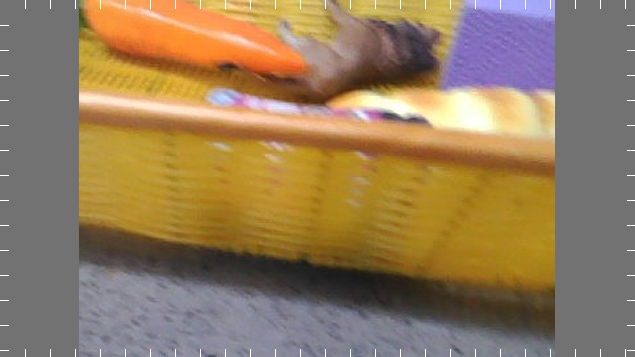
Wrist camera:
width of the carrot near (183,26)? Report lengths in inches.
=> 1.3
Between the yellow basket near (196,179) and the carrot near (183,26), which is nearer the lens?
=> yellow basket
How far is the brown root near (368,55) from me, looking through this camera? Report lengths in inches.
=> 14.5
